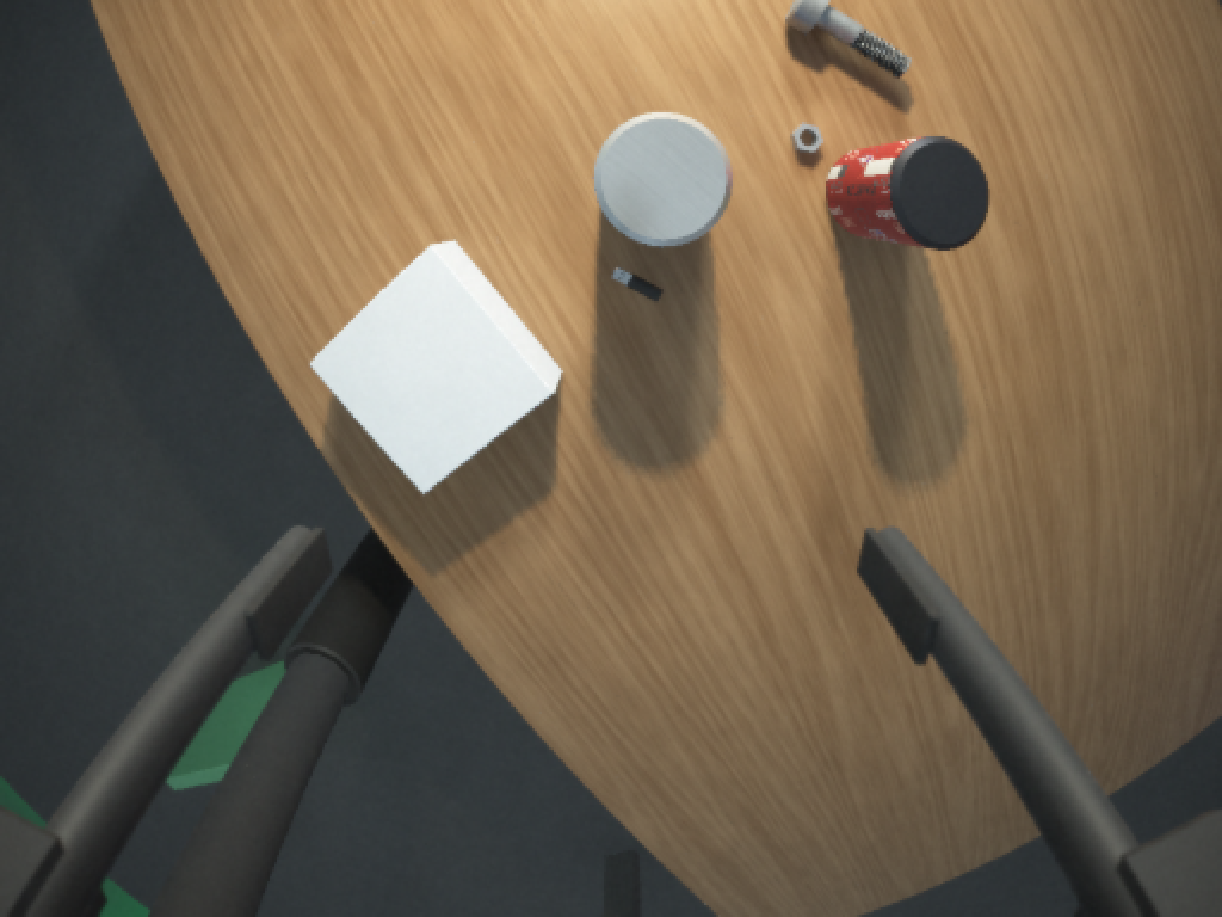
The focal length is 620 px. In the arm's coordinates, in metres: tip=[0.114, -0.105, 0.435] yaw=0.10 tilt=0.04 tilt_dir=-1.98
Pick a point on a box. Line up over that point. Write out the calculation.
Box: pixel (437, 366)
Spot straight below the gripper: (614, 288)
Error right in the picture ≈ -0.116 m
Error up in the picture ≈ -0.042 m
Picture right, in the arm's axes = (cos(yaw), sin(yaw)) = (cos(0.10), sin(0.10)) = (0.995, 0.100)
Picture up, in the arm's axes = (-sin(yaw), cos(yaw)) = (-0.100, 0.995)
Move = error right × picture right + error up × picture up = -0.116 × (0.995, 0.100) + (-0.042) × (-0.100, 0.995) = (-0.111, -0.053) m
Target = tip + move = (0.114, -0.105) + (-0.111, -0.053) = (0.003, -0.158) m
Length of the move = √((-0.111)² + (-0.053)²) = 0.123 m
Lined up to begin with (within 0.02 m)? 0.123 ≥ 0.02, so no
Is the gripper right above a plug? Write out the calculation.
Plug: pixel (638, 285)
Spot straight below the gripper: (614, 288)
Error right in the picture ≈ 0.016 m
Error up in the picture ≈ 0.003 m
Picture right, in the arm's axes = (cos(yaw), sin(yaw)) = (cos(0.10), sin(0.10)) = (0.995, 0.100)
Picture up, in the arm's axes = (-sin(yaw), cos(yaw)) = (-0.100, 0.995)
Move = error right × picture right + error up × picture up = 0.016 × (0.995, 0.100) + 0.003 × (-0.100, 0.995) = (0.016, 0.005) m
Target = tip + move = (0.114, -0.105) + (0.016, 0.005) = (0.130, -0.100) m
Length of the move = √(0.016² + 0.005²) = 0.017 m
Lined up (within 0.02 m)? 0.017 < 0.02, so yes
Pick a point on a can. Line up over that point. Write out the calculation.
Can: pixel (662, 180)
Spot straight below the gripper: (614, 288)
Error right in the picture ≈ 0.026 m
Error up in the picture ≈ 0.073 m
Picture right, in the arm's axes = (cos(yaw), sin(yaw)) = (cos(0.10), sin(0.10)) = (0.995, 0.100)
Picture up, in the arm's axes = (-sin(yaw), cos(yaw)) = (-0.100, 0.995)
Move = error right × picture right + error up × picture up = 0.026 × (0.995, 0.100) + 0.073 × (-0.100, 0.995) = (0.019, 0.075) m
Target = tip + move = (0.114, -0.105) + (0.019, 0.075) = (0.133, -0.030) m
Length of the move = √(0.019² + 0.075²) = 0.077 m
Lined up to begin with (within 0.02 m)? 0.077 ≥ 0.02, so no
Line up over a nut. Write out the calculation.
Nut: pixel (815, 134)
Spot straight below the gripper: (614, 288)
Error right in the picture ≈ 0.140 m
Error up in the picture ≈ 0.118 m
Picture right, in the arm's axes = (cos(yaw), sin(yaw)) = (cos(0.10), sin(0.10)) = (0.995, 0.100)
Picture up, in the arm's axes = (-sin(yaw), cos(yaw)) = (-0.100, 0.995)
Move = error right × picture right + error up × picture up = 0.140 × (0.995, 0.100) + 0.118 × (-0.100, 0.995) = (0.128, 0.131) m
Target = tip + move = (0.114, -0.105) + (0.128, 0.131) = (0.242, 0.026) m
Length of the move = √(0.128² + 0.131²) = 0.183 m
Lined up to begin with (within 0.02 m)? 0.183 ≥ 0.02, so no
